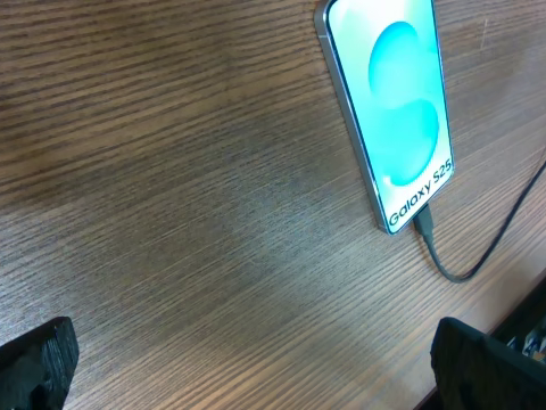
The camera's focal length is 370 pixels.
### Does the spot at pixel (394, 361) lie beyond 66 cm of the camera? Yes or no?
No.

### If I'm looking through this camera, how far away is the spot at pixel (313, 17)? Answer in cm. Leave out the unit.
15.8

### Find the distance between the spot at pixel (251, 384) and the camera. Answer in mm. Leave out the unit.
209

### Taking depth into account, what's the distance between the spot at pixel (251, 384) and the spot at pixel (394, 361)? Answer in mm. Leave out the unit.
157

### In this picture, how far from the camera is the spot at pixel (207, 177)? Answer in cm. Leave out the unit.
15.1

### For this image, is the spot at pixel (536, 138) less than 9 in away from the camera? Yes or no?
No.

